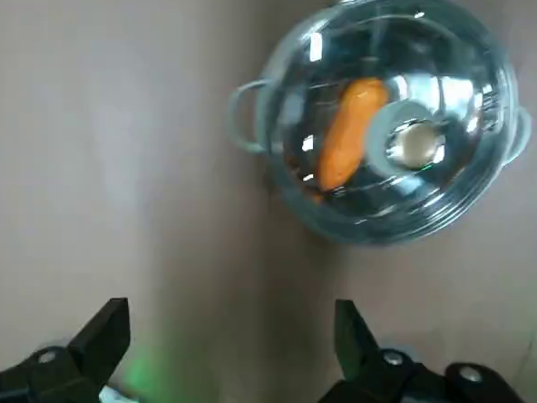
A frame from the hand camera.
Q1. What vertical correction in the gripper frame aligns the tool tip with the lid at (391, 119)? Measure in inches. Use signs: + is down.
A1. -3.6

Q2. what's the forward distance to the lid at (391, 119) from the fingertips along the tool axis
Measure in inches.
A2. 5.5

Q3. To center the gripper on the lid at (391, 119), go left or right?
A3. right

